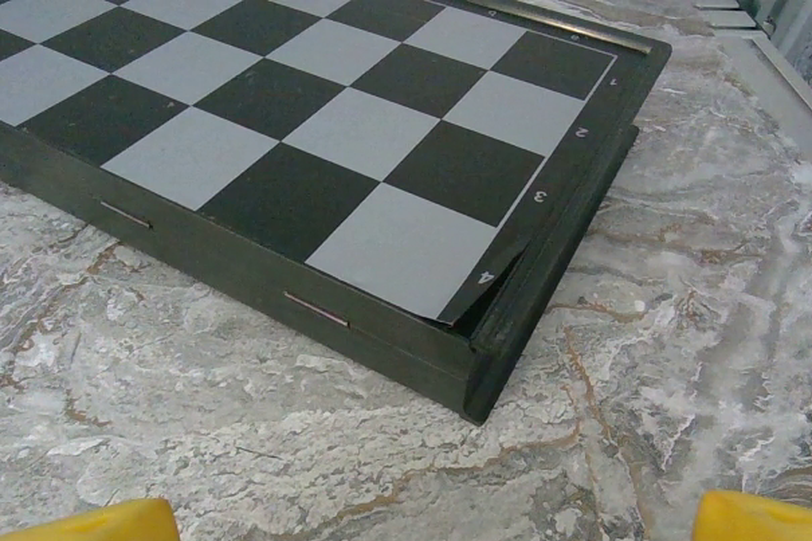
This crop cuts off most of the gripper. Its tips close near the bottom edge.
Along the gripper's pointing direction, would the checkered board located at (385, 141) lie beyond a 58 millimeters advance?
Yes
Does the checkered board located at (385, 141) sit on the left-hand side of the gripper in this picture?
Yes
